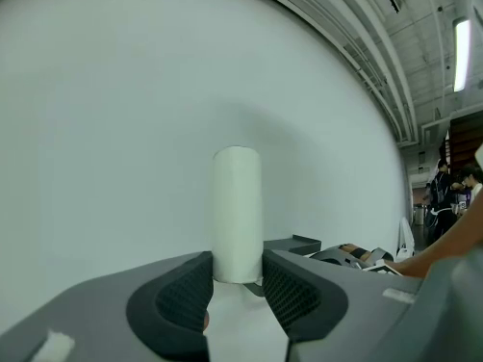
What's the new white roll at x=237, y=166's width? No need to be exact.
4 cm.
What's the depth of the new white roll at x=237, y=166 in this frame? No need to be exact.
11 cm.
